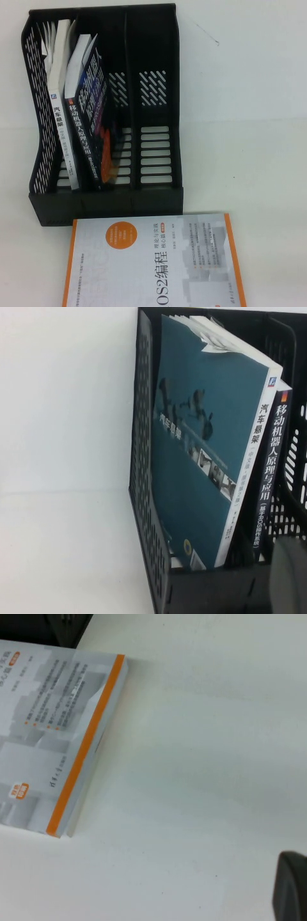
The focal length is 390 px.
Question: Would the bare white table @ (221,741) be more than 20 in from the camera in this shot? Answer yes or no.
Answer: No

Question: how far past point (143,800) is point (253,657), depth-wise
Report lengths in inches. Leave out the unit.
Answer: 2.6

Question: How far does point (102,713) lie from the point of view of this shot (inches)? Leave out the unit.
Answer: 13.9

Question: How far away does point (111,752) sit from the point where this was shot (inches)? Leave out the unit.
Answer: 14.4

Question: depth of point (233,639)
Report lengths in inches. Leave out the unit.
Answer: 16.5

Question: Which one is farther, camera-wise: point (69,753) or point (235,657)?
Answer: point (235,657)

